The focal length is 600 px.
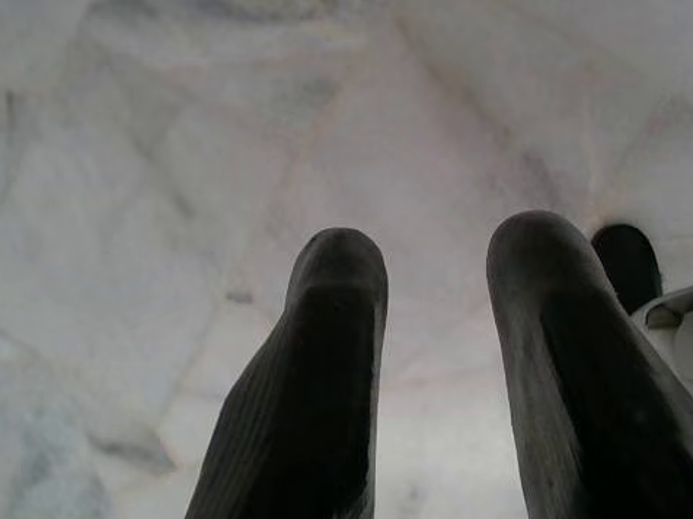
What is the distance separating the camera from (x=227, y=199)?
704mm

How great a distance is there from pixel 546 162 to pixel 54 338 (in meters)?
0.63

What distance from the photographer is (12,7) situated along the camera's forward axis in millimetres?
803

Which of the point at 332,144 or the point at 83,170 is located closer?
the point at 332,144

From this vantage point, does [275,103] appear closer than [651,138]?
No

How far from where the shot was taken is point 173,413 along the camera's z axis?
745 millimetres

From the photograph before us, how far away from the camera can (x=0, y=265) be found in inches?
31.30

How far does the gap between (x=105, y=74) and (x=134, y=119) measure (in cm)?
7.2

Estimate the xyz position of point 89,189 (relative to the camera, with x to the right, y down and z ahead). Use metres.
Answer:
(-0.313, -0.086, 0.752)

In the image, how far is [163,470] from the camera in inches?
29.74

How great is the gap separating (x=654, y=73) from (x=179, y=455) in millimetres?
695

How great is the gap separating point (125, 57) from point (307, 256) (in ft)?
2.38

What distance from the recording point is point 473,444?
2.170 feet

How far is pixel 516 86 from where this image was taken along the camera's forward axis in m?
0.62

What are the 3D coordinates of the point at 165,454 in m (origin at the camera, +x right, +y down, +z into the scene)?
(-0.217, 0.235, 0.753)

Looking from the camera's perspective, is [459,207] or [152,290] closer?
[459,207]

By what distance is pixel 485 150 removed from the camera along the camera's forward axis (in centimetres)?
62.8

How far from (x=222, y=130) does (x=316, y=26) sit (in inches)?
6.34

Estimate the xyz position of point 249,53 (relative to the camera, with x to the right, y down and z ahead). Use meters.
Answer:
(-0.112, -0.239, 0.689)

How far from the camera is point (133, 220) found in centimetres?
73.8

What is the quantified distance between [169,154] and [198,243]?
0.365 ft
